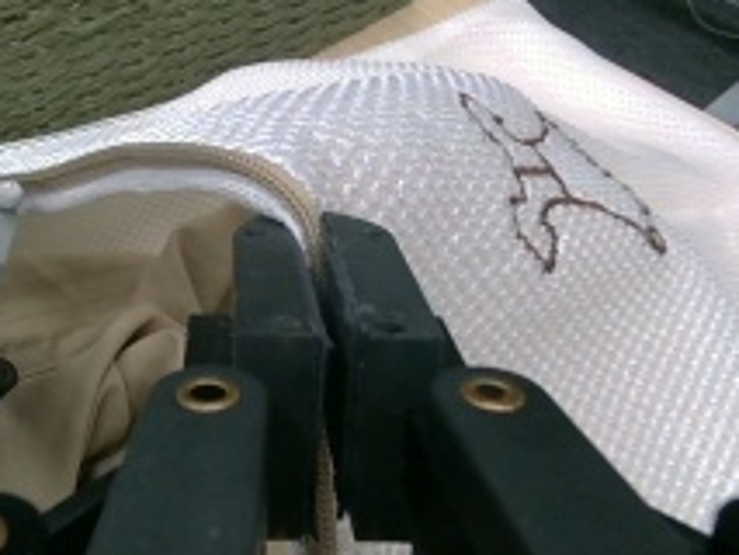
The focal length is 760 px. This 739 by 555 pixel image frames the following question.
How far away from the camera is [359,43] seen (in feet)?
1.422

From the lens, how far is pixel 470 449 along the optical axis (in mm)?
68

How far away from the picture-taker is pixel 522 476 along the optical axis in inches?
2.53

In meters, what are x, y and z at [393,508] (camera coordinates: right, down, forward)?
(0.002, 0.025, 0.085)

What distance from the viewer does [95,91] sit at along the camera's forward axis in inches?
12.12

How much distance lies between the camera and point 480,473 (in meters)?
0.065

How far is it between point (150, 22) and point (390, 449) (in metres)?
0.275

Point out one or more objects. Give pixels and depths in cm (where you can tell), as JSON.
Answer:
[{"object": "garment", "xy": [102, 317]}, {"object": "basket", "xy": [32, 22], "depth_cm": 25.8}, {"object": "bag", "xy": [622, 317]}]

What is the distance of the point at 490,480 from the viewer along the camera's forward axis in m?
0.064

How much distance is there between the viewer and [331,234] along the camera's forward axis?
10.8 cm

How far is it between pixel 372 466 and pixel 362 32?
39.2 centimetres

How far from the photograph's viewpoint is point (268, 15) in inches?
14.35

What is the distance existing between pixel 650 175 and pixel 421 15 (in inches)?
6.49

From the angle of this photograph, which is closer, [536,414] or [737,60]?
[536,414]

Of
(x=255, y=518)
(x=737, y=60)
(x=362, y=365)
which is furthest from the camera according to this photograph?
(x=737, y=60)

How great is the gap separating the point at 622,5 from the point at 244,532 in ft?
6.027

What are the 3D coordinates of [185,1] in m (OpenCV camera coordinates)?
(-0.080, -0.121, 0.314)

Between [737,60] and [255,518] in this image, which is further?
[737,60]
